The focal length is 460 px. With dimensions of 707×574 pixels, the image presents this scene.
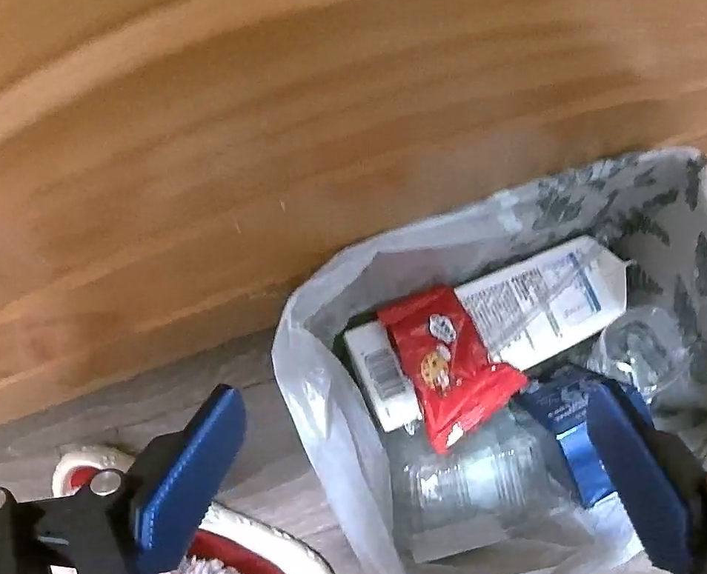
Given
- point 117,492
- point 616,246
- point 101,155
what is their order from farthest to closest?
1. point 616,246
2. point 101,155
3. point 117,492

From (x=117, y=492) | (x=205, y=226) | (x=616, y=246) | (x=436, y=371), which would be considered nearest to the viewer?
(x=117, y=492)

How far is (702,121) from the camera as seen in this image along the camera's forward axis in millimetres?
217

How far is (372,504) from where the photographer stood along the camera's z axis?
0.200 m

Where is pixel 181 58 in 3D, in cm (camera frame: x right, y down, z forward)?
(-3.6, -4.5, 8.0)

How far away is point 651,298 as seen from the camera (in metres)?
0.309

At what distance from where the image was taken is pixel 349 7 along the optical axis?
0.083 metres

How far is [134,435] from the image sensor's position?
1.240ft

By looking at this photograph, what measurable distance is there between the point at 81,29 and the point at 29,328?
0.152 metres

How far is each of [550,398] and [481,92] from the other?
0.233 m

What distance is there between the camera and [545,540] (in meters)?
0.220

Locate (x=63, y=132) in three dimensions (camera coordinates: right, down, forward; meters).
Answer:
(-0.066, -0.033, 0.083)

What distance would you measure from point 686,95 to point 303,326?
0.229 meters

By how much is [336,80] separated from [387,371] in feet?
0.719

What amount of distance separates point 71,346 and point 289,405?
122 mm

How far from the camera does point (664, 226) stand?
0.275 metres

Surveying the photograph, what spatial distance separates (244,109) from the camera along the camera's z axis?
0.338 feet

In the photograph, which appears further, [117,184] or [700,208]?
[700,208]

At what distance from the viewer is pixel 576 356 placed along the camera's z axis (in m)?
0.324

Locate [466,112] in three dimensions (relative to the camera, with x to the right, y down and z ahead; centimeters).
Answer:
(3.6, -5.7, 13.9)

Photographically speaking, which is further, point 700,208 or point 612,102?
point 700,208

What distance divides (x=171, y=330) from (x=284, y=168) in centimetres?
14.7

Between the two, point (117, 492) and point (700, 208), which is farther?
point (700, 208)
